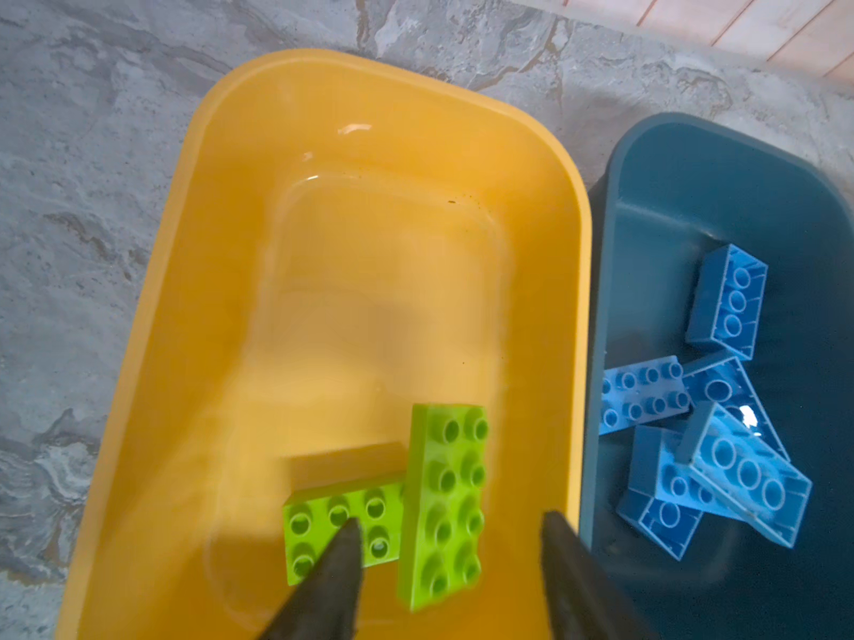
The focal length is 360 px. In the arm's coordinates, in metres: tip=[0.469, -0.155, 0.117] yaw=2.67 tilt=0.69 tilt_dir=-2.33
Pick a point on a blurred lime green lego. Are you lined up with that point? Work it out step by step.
Blurred lime green lego: at (444, 505)
Spot straight below the gripper: (419, 493)
Gap right in the image ~ 0.010 m
Gap up in the image ~ -0.005 m
Image right, in the arm's axes = (cos(yaw), sin(yaw)) = (cos(2.67), sin(2.67)) = (-0.891, 0.454)
Image up, in the arm's axes = (-sin(yaw), cos(yaw)) = (-0.454, -0.891)
Move = gap right * image right + gap up * image up = 0.010 * (-0.891, 0.454) + (-0.005) * (-0.454, -0.891) = (-0.007, 0.009) m
Target = tip + move = (0.469, -0.155) + (-0.007, 0.009) = (0.462, -0.146) m
Distance to move = sqrt((-0.007)**2 + 0.009**2) = 0.011 m
Lined up (within 0.02 m)? 0.011 < 0.02, so yes
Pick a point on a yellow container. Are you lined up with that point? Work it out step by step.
Yellow container: at (337, 73)
Spot straight below the gripper: (419, 493)
Gap right in the image ~ -0.038 m
Gap up in the image ~ 0.158 m
Image right, in the arm's axes = (cos(yaw), sin(yaw)) = (cos(2.67), sin(2.67)) = (-0.891, 0.454)
Image up, in the arm's axes = (-sin(yaw), cos(yaw)) = (-0.454, -0.891)
Move = gap right * image right + gap up * image up = -0.038 * (-0.891, 0.454) + 0.158 * (-0.454, -0.891) = (-0.038, -0.158) m
Target = tip + move = (0.469, -0.155) + (-0.038, -0.158) = (0.431, -0.313) m
Distance to move = sqrt((-0.038)**2 + (-0.158)**2) = 0.163 m
Lined up (within 0.02 m)? 0.163 >= 0.02, so no
